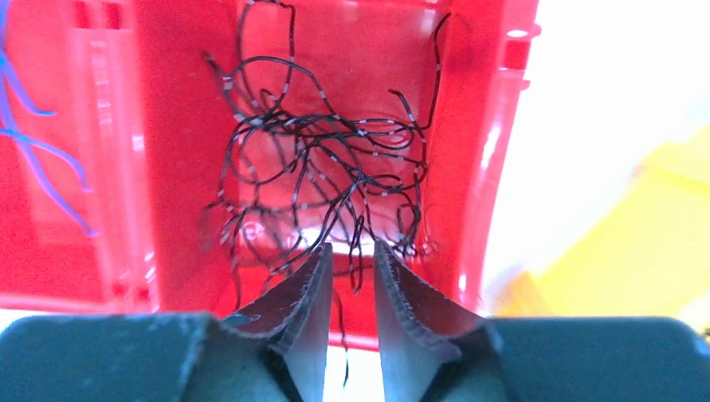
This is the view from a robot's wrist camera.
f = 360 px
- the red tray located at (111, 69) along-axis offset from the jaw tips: 0.017 m.
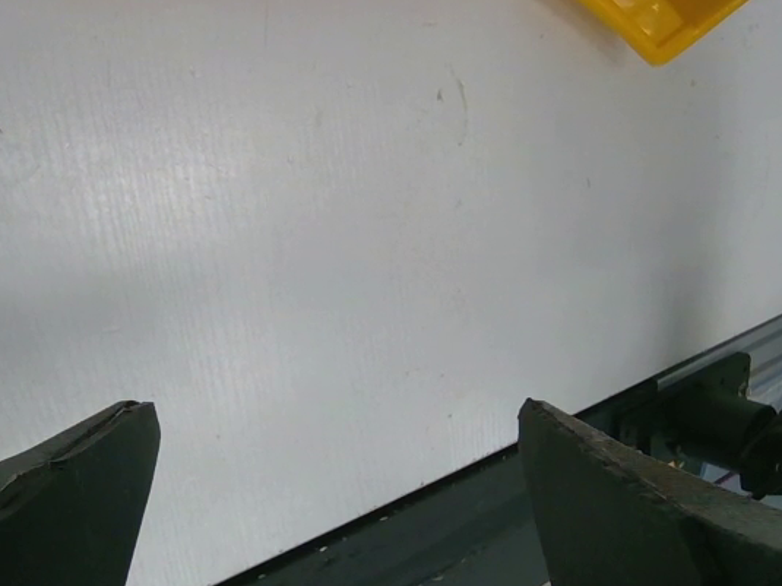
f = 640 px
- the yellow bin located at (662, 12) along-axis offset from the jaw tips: 0.292 m.
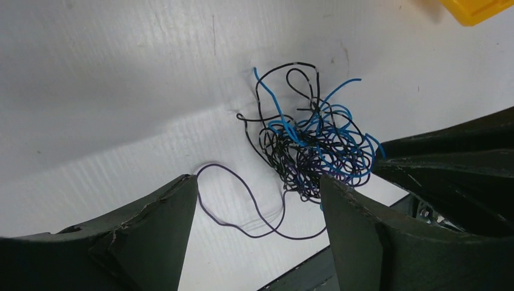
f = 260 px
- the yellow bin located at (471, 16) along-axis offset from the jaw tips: 0.162 m.
